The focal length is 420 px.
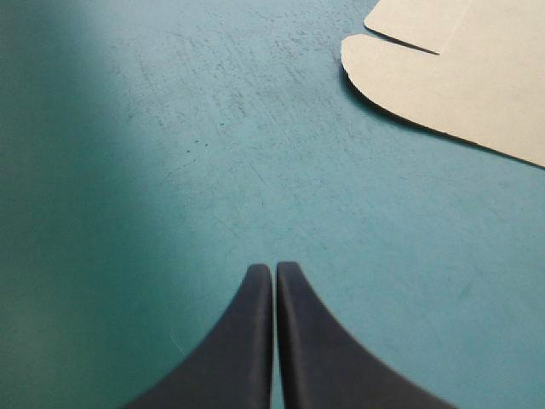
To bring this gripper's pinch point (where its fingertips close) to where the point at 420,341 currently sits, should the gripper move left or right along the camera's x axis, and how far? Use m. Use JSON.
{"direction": "right", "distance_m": 0.088}

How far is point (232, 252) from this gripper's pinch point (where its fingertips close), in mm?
185

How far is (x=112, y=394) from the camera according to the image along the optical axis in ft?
0.815

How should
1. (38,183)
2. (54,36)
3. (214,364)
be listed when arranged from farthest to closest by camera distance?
1. (54,36)
2. (38,183)
3. (214,364)

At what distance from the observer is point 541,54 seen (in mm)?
421

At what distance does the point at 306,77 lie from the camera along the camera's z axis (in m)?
0.427

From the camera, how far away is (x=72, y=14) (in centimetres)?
54.7

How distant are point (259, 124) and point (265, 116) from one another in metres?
0.013

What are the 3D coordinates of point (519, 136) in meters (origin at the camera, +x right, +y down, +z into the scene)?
(0.207, -0.039, 0.353)

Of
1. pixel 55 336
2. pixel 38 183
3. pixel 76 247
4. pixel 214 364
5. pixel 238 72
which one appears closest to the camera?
pixel 214 364

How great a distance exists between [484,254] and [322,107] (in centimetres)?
18.7

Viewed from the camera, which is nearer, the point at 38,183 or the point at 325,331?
the point at 325,331

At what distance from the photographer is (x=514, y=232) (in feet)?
0.970

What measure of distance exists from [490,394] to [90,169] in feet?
1.089

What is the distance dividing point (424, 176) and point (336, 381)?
293mm

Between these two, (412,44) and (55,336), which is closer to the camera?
(55,336)

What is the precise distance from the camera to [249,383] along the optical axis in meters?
0.065

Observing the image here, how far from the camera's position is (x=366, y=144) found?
36.1 cm

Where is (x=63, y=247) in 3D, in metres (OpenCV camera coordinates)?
(-0.154, 0.048, 0.317)

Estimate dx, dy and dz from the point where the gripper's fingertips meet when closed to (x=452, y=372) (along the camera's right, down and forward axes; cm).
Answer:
(10.2, 7.6, 12.1)

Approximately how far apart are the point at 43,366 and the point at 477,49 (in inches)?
18.29

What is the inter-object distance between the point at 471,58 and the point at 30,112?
1.458 ft

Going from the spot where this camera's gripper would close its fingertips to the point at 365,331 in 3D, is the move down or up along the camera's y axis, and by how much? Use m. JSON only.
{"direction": "down", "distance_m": 0.059}

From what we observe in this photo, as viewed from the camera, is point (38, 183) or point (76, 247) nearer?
point (76, 247)

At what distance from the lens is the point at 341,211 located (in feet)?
1.041

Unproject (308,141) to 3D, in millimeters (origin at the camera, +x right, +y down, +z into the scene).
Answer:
(35, -37, 369)

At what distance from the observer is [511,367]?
0.240m
